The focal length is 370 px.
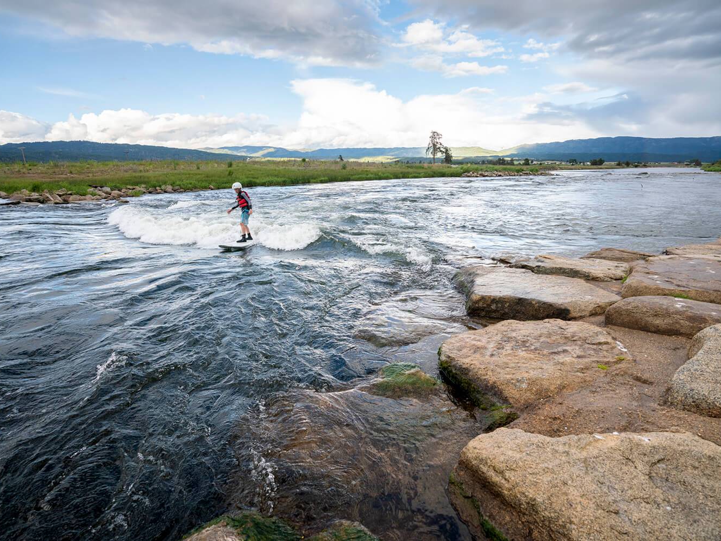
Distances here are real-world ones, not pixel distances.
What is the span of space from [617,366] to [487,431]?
1.96 meters

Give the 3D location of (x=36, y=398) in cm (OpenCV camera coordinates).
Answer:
(-456, 180, 511)

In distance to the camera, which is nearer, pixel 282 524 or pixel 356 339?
pixel 282 524

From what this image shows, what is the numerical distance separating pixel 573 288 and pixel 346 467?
622 centimetres

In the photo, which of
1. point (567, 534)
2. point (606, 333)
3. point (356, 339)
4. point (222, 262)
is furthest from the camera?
point (222, 262)

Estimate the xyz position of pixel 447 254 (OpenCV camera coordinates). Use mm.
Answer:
(3228, -584, 13655)

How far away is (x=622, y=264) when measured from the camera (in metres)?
9.74

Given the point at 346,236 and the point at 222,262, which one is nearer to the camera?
the point at 222,262

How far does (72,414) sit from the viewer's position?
476 centimetres

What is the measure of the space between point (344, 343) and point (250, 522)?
3943 millimetres

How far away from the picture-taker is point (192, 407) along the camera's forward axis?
498 centimetres

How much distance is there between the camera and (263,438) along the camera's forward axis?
4319mm

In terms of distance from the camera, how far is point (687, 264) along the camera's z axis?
8.33 meters

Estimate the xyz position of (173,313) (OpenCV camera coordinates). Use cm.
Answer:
(-424, 96, 823)

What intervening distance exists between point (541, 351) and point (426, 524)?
9.83 ft

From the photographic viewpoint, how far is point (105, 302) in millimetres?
8800

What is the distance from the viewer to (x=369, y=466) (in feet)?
12.8

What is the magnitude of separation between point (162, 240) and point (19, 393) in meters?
13.4

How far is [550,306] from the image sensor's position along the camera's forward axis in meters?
6.87

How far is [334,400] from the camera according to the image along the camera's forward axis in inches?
197

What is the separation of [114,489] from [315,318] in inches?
187

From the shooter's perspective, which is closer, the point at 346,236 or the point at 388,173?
the point at 346,236

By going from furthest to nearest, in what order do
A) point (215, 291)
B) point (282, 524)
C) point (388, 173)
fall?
point (388, 173) → point (215, 291) → point (282, 524)
